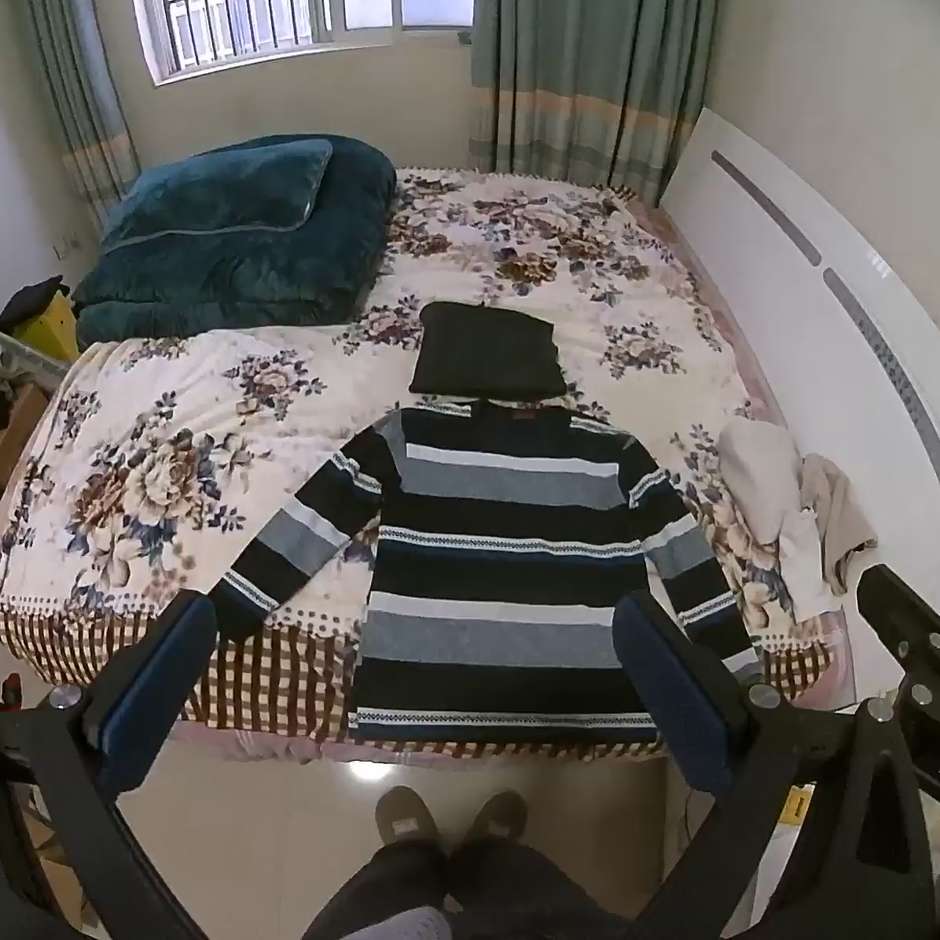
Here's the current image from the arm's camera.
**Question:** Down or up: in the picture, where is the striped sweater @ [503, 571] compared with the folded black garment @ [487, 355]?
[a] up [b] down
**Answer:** [b]

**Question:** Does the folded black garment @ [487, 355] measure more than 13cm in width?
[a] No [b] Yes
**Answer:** [b]

